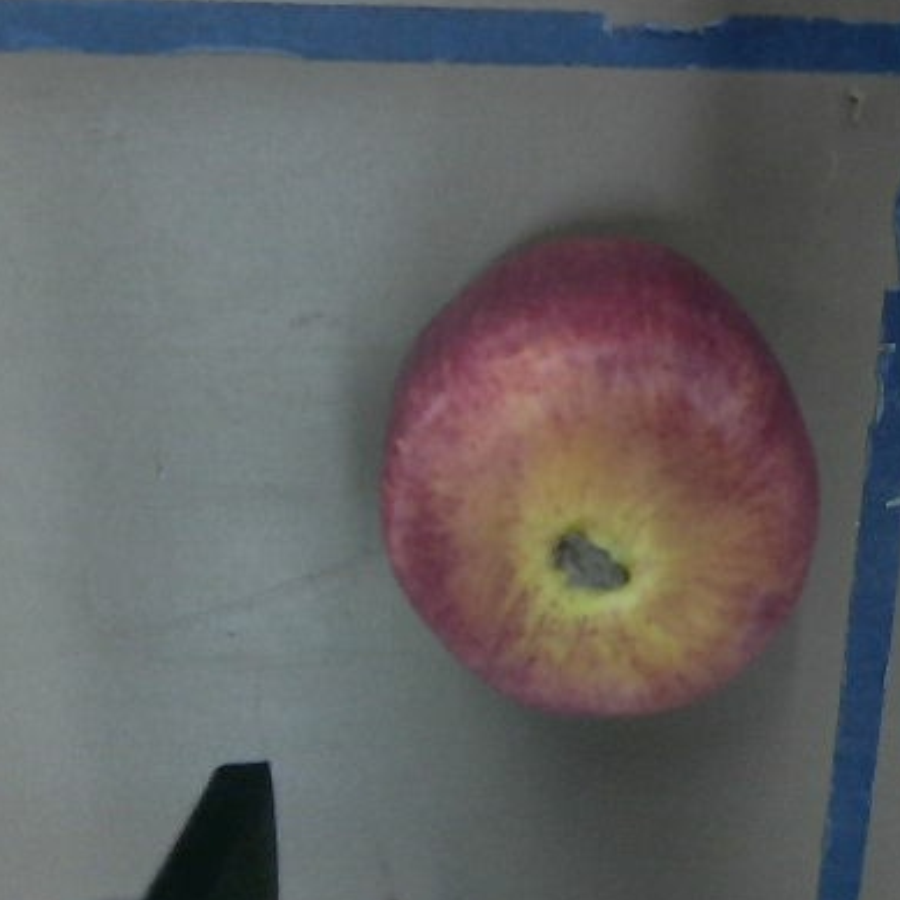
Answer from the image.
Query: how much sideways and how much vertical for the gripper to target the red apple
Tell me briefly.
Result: Move 0cm right and 4cm up.
